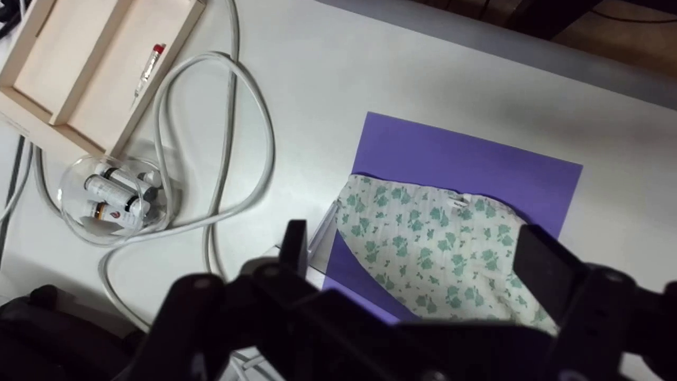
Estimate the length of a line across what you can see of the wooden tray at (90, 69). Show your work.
Physical size ≈ 19.6 cm
Edge pixels: (25, 19), (153, 94)
Size in pixels = √((153 - 25)² + (94 - 19)²) = 148 px
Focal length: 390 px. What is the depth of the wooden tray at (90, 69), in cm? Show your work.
Distance = focal length · physical size / size in pixels = 390 · 19.6 / 148 = 51.6 cm
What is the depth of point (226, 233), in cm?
53.6
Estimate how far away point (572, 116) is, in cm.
44.5
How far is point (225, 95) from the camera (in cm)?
51.2
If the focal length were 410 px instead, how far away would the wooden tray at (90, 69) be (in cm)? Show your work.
Distance = focal length · physical size / size in pixels = 410 · 19.6 / 148 = 54.3 cm
